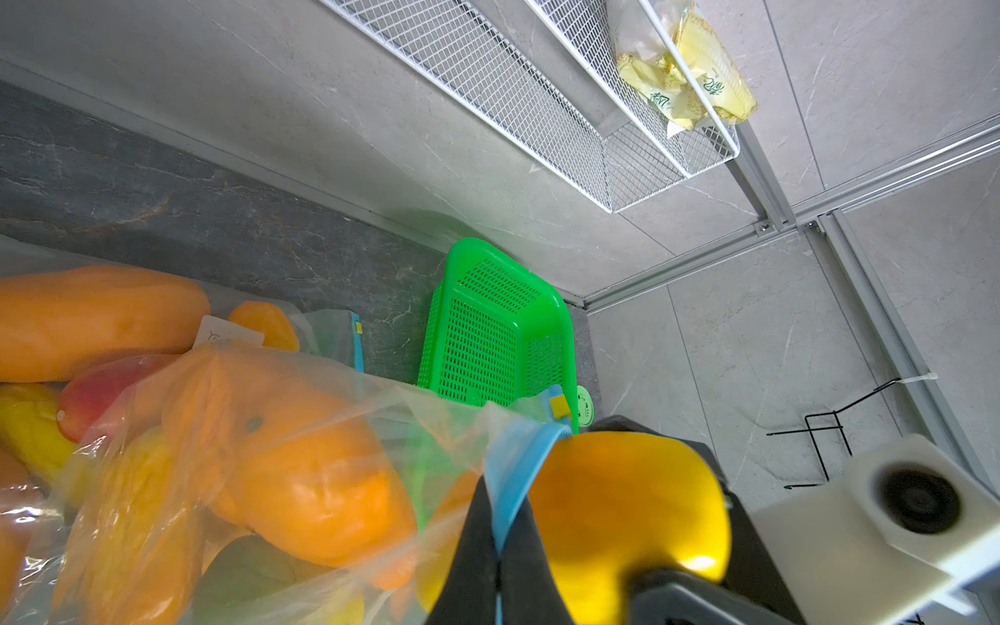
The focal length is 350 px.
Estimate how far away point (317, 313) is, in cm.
40.0
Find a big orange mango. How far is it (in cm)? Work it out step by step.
Pixel: (102, 296)
Endpoints: (94, 266), (107, 361)
Apparent span = sqrt((107 - 94)^2 + (361 - 266)^2) = 96 px
Physical span: about 7.0 cm
Distance from the camera = focal length * physical span / apparent span = 350 * 7.0 / 96 = 25.5 cm
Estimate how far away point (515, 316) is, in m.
0.651
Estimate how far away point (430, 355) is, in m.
0.445
